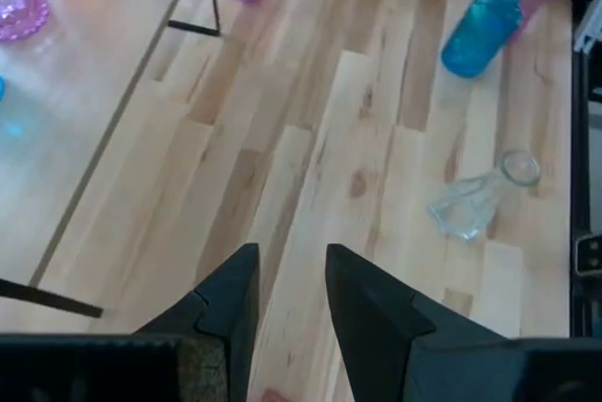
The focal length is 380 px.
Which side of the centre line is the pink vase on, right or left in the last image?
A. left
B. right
A
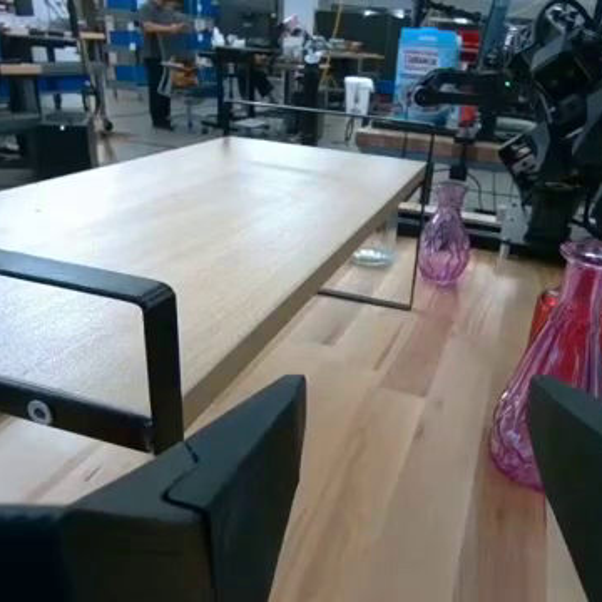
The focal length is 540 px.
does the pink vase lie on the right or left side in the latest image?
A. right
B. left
A
